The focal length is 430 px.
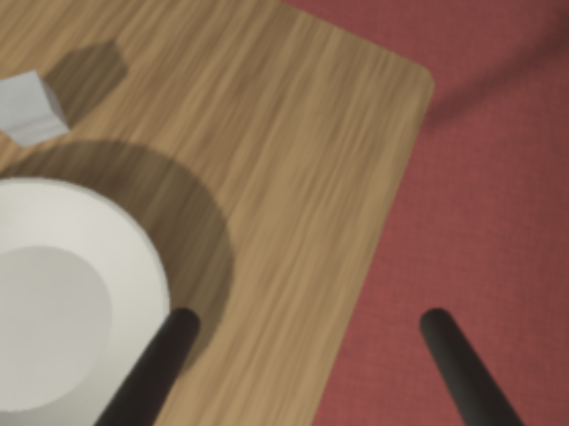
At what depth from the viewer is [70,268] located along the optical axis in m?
0.253

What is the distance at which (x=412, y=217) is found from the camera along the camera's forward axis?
283 mm

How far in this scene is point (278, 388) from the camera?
249mm

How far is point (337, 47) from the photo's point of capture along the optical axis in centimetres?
31.2

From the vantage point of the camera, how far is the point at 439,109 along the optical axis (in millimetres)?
307

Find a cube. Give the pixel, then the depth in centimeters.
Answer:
(27, 109), 24.9 centimeters

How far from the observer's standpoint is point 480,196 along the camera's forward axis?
0.292 meters

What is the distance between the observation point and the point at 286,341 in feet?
0.840

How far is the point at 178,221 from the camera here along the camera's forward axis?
0.269m
